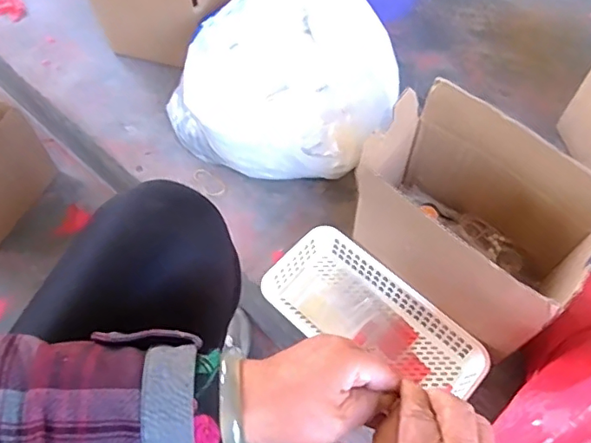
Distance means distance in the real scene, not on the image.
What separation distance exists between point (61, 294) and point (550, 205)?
0.496 metres

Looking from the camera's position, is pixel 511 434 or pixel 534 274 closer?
pixel 511 434

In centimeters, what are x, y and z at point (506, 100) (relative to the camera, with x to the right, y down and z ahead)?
(33.5, -19.3, 86.1)

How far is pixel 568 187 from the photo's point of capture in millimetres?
550

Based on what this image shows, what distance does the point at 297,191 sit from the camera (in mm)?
784

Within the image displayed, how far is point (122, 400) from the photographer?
0.309 m

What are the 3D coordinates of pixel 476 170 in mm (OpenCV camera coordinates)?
(214, -61, 642)

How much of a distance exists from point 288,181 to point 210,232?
1.100 ft

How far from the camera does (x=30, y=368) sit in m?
0.316

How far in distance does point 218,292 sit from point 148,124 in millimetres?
446

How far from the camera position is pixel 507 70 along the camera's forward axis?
0.895m

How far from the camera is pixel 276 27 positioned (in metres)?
0.775

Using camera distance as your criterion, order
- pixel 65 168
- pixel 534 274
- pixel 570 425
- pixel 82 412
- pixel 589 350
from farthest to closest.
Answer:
1. pixel 65 168
2. pixel 534 274
3. pixel 589 350
4. pixel 570 425
5. pixel 82 412

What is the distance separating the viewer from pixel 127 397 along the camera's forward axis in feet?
1.016

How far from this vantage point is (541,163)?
1.830ft

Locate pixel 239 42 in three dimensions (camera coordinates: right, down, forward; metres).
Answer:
(-0.080, -0.255, 0.770)

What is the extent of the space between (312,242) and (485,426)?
0.410m

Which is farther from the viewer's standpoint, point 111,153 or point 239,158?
point 111,153

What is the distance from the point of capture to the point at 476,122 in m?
0.584

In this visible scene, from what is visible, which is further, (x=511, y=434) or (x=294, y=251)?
(x=294, y=251)

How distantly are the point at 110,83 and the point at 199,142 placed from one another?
24.1 centimetres

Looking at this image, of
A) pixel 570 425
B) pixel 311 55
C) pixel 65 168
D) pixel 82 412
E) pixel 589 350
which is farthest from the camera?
pixel 65 168

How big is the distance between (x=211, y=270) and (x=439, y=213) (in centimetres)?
34.4
